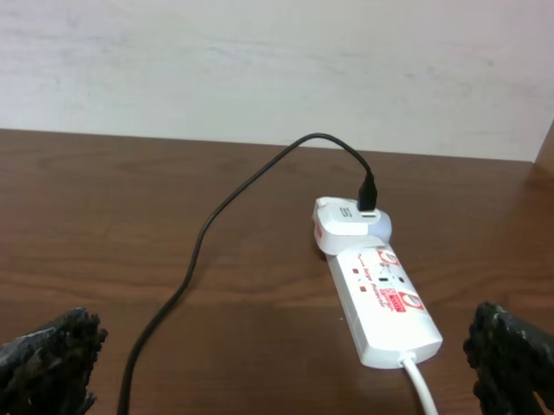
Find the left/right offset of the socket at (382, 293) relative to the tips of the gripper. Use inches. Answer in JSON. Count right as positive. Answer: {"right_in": 3}
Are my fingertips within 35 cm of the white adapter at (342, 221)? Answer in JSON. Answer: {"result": true}
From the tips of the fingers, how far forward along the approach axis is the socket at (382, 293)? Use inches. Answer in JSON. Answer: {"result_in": 7}
